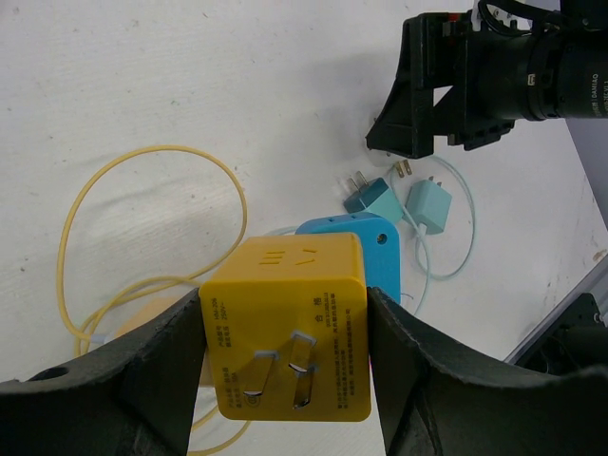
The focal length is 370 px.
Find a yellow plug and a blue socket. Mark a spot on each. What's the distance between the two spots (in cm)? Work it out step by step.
Yellow plug: pixel (287, 329), depth ≈ 12.8 cm
Blue socket: pixel (377, 249), depth ≈ 19.5 cm
Difference in the image plane ≈ 5.0 cm
Depth difference = 19.5 − 12.8 = 6.7 cm
Total distance = √(difference in the image plane² + depth difference²) = √(5.0² + 6.7²) = 8.4 cm
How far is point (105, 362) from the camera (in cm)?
7.8
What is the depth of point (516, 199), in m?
0.491
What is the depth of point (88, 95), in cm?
26.4
